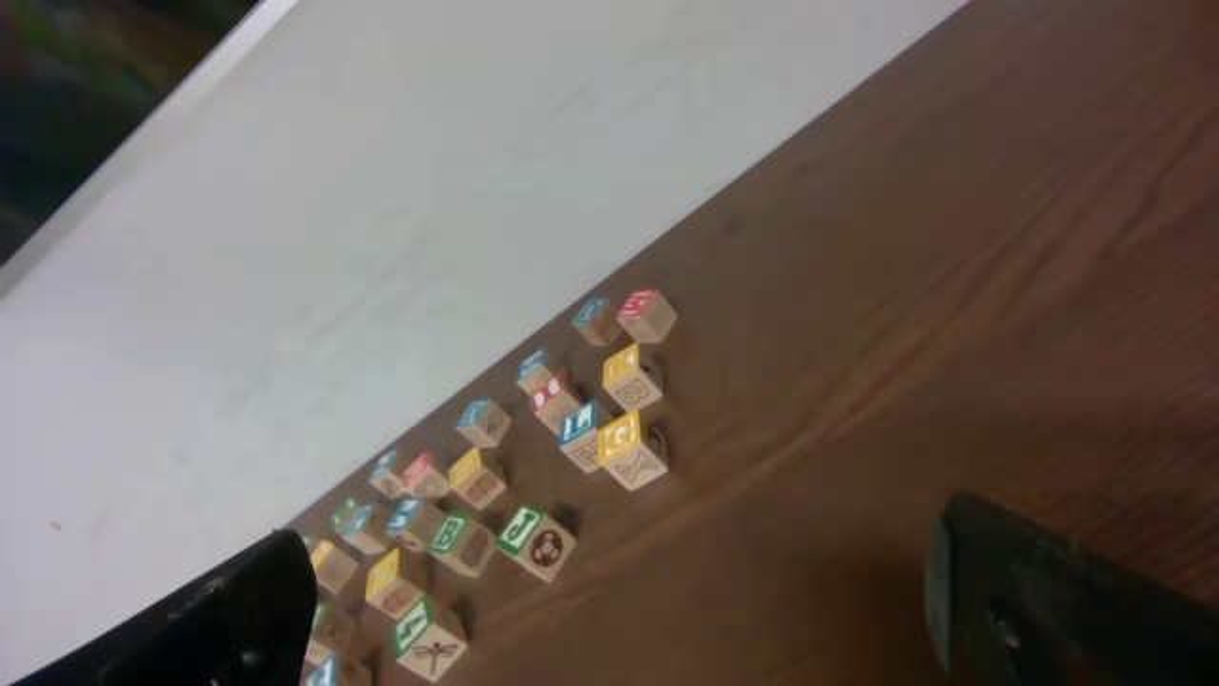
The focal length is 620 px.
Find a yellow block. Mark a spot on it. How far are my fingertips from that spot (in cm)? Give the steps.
Where the fingertips would meet: pixel (602, 567), depth ≈ 9.5 cm
Yellow block: pixel (619, 435), depth ≈ 36.3 cm
Forward = object depth - fingertip depth = 36.3 - 9.5 = 26.8 cm
Right of the fingertips ≈ 1.0 cm
Down from the fingertips ≈ 2.1 cm
Distance = √(forward² + right² + down²) = √(26.8² + 1.0² + 2.1²) = 26.9 cm
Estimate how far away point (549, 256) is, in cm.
60.5
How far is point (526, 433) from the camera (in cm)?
49.9
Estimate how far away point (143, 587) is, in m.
0.759
